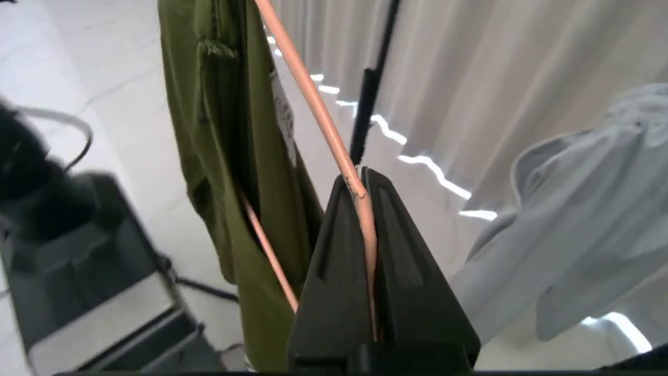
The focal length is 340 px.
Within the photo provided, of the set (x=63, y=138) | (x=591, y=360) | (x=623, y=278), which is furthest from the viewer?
(x=63, y=138)

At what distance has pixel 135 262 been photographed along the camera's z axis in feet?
1.329

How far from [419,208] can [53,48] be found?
7.115ft

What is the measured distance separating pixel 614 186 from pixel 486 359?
881mm

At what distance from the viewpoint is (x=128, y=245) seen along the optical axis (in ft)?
1.369

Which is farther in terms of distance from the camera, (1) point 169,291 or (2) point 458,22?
(2) point 458,22

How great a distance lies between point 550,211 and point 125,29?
2.493 meters

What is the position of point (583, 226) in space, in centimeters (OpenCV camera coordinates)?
(36.6, 5.7, 48.6)

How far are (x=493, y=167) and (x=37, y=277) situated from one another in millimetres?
1405

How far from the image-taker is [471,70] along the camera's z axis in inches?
51.39

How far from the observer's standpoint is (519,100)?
119.0cm

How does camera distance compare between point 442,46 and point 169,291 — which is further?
point 442,46

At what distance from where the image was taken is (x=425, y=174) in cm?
163.6

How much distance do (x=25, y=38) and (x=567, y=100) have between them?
2.685m

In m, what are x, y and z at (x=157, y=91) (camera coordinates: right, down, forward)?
(-0.919, -0.501, 1.757)

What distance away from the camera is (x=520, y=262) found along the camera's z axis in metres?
0.517

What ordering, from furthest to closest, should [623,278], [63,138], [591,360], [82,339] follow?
[63,138]
[591,360]
[623,278]
[82,339]

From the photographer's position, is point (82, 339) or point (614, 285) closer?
point (82, 339)

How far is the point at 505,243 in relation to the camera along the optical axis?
1.610 ft

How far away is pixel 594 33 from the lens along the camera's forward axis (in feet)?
3.059

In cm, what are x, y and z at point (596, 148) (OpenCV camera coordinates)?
(31.0, -4.5, 39.2)

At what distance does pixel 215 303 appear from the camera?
1102 millimetres

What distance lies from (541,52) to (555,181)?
33.93 inches
